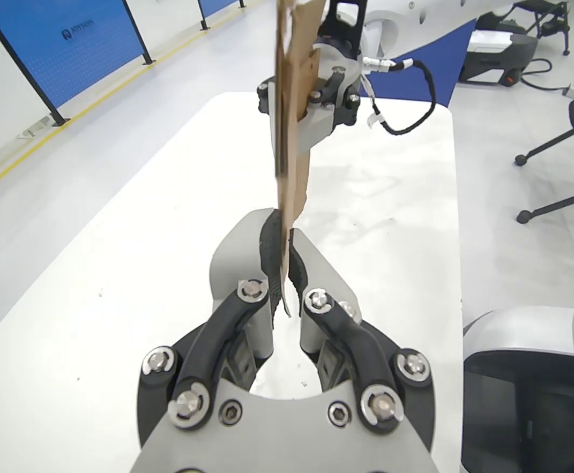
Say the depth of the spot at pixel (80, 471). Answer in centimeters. It's roughly 23.2 cm from the lens.
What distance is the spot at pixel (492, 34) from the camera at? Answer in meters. Roughly 1.723 m.
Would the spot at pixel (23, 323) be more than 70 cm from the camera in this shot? No
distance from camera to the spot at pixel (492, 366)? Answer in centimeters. Estimated at 59.3 cm.
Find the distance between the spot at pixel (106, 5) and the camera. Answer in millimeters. I'd estimate 2466 mm.
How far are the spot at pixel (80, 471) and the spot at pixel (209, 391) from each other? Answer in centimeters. Roughly 32.4 cm in a straight line.
